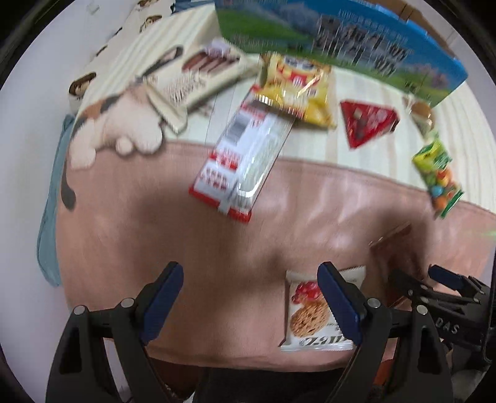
depth of the cat-patterned striped cloth @ x=124, y=123:
6.7 in
